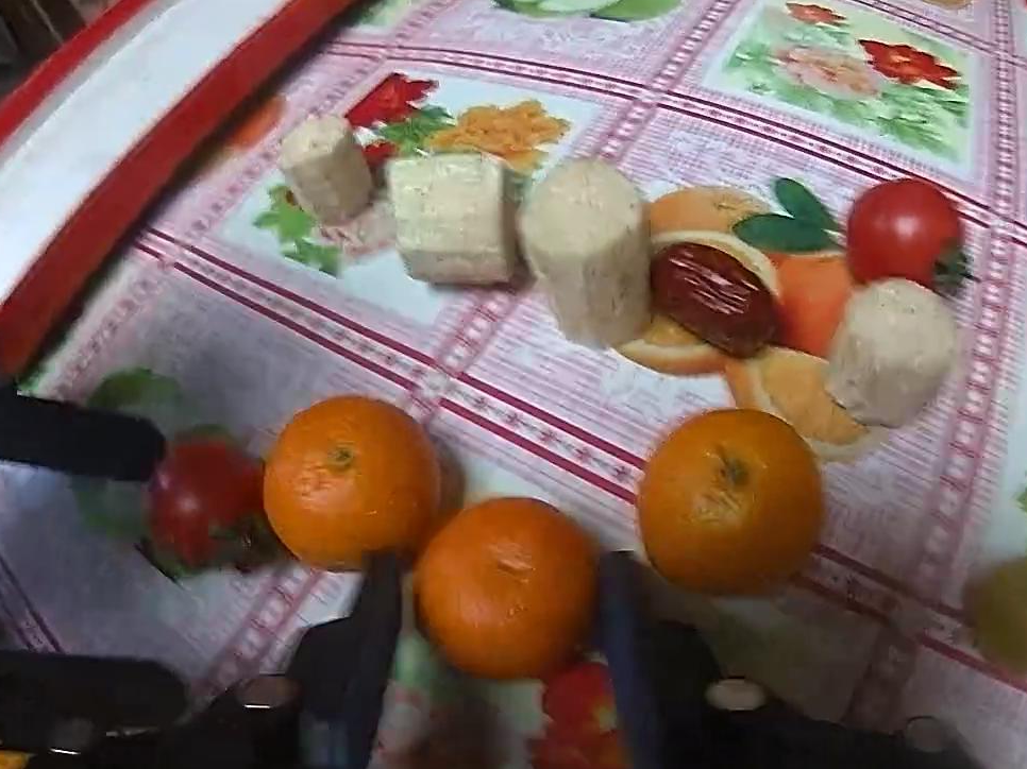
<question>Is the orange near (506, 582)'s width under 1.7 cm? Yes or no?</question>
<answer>No.</answer>
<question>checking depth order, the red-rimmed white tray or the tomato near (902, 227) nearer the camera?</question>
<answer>The tomato.</answer>
